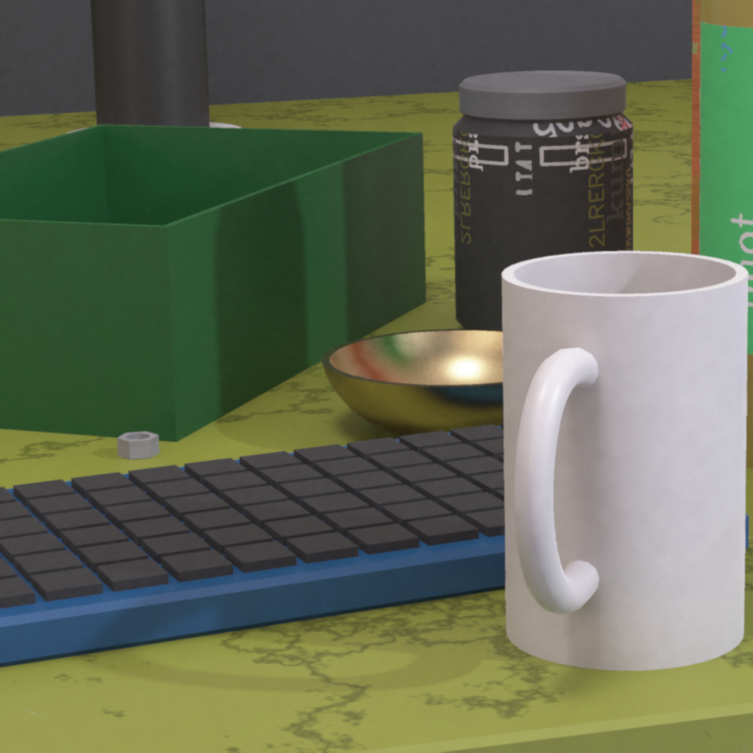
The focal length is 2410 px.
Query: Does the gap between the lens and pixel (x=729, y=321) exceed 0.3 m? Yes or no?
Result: Yes
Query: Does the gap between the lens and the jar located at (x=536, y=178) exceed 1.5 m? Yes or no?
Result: No
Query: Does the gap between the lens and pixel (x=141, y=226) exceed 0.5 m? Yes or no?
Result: Yes
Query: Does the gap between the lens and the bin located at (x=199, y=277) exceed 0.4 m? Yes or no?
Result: Yes
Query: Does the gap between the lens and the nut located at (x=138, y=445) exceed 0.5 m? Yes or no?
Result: Yes
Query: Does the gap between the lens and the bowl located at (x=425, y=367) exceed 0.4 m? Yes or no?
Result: Yes
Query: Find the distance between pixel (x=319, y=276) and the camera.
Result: ~1.001 m
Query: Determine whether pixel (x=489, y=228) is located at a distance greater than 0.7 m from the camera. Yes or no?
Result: Yes
